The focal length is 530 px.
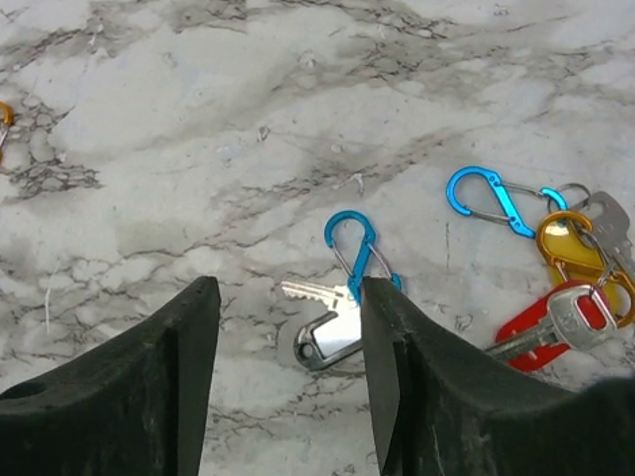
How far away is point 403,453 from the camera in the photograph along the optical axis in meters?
0.090

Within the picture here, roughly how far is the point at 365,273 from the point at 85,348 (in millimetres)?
160

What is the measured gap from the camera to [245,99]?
28.5 cm

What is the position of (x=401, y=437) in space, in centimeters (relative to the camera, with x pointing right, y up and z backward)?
(1.4, -3.4, -9.1)

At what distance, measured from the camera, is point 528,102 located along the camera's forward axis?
24.0 cm

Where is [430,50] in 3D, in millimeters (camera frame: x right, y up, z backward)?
(55, 92, -258)

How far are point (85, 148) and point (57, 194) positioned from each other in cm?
3.2

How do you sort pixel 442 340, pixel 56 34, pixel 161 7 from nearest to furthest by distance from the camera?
1. pixel 442 340
2. pixel 161 7
3. pixel 56 34

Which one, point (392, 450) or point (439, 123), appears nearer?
point (392, 450)

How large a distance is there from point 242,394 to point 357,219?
10.1 centimetres

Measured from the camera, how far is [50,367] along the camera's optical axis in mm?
295

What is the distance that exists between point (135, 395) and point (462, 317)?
18.2cm

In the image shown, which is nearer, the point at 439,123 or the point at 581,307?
the point at 581,307

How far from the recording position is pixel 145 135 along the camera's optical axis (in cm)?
30.1

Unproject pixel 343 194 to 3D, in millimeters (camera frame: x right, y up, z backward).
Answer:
(13, 22, -260)

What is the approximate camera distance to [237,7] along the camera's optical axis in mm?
296

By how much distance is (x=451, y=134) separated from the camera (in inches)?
9.78

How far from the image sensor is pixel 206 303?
127mm

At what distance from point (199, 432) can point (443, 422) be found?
7.4 cm

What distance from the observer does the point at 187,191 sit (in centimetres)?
28.7

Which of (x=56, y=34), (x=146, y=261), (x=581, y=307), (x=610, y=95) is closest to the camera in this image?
(x=581, y=307)

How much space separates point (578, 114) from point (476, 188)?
5.5 centimetres

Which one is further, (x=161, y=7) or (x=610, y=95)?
(x=161, y=7)
